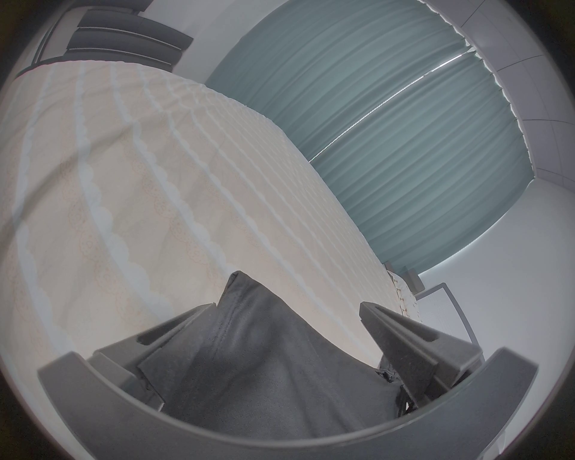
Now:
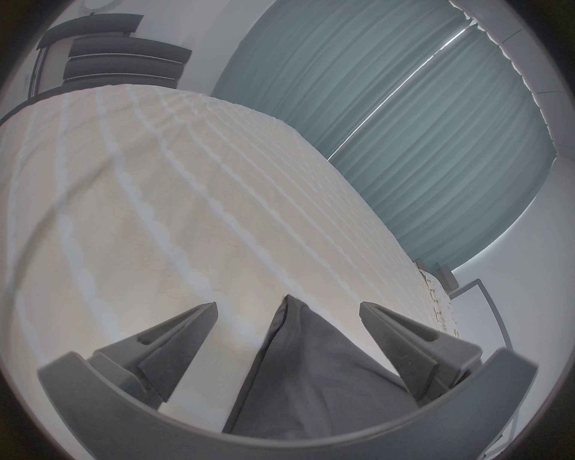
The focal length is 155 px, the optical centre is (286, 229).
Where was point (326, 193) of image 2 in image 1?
[305, 189]
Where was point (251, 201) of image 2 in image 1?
[242, 183]
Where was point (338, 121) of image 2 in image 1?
[323, 127]
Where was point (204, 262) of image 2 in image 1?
[206, 219]
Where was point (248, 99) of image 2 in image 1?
[240, 94]
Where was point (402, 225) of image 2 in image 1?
[373, 229]
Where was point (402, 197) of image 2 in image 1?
[375, 203]
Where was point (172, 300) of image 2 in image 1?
[180, 242]
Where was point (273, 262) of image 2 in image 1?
[258, 230]
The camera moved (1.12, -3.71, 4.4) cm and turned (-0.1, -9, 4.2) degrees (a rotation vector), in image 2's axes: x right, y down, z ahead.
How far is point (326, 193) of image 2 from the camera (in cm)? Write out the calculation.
Same point in image 1: (305, 189)
Lens distortion: small
With the camera's turn undone = (305, 189) rotated by (0.1, 9, -4.2) degrees = (327, 185)
Shift in y = 185 - 193 = -8 px, too small to triangulate
Depth ≈ 48.7 cm
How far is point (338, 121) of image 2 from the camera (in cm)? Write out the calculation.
Same point in image 1: (323, 127)
Lens distortion: too large to triangulate
Depth ≈ 109.7 cm
